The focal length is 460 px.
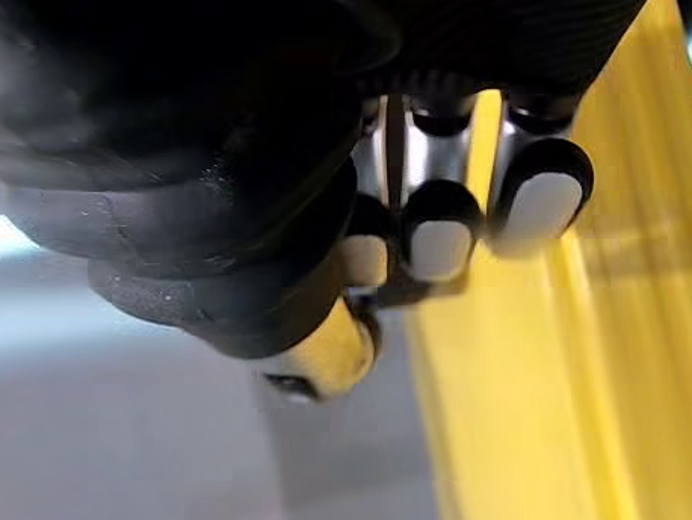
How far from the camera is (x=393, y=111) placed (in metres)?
0.12

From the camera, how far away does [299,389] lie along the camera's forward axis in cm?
12.9

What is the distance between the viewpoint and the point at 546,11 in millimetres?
73

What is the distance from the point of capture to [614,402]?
0.566 ft

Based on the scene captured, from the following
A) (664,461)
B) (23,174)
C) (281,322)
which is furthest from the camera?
(664,461)

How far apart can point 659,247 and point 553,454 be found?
3.68 inches

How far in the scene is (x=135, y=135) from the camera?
5.0cm

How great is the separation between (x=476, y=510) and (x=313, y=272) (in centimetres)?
17.7

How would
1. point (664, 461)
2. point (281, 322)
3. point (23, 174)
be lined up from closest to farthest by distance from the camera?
point (23, 174)
point (281, 322)
point (664, 461)

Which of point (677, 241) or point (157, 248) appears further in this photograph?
point (677, 241)

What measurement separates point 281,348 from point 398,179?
6.1cm

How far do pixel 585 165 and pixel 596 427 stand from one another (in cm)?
11.9

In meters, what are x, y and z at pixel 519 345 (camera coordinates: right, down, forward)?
(0.073, 0.036, 0.187)

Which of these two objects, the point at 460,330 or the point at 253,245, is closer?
the point at 253,245

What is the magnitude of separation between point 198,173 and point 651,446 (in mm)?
196

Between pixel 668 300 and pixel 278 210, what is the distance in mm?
177

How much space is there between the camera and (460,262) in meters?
0.14

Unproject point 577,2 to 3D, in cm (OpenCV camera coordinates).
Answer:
(3.6, -4.0, 7.2)

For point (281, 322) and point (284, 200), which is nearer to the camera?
point (284, 200)

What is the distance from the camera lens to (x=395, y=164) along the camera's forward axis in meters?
0.13

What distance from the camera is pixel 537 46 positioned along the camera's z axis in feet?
0.27

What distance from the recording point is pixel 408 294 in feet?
0.68

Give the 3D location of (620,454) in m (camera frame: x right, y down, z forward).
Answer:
(0.107, 0.076, 0.171)
